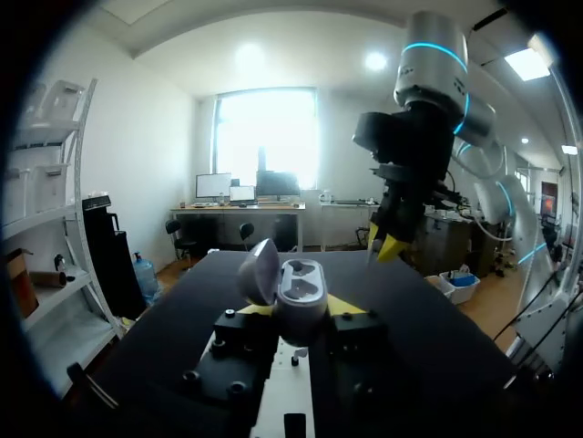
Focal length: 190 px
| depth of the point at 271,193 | 248 centimetres |
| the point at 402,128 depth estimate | 14 centimetres |
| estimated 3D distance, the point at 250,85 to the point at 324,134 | 139 centimetres |
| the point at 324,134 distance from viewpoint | 257 centimetres |
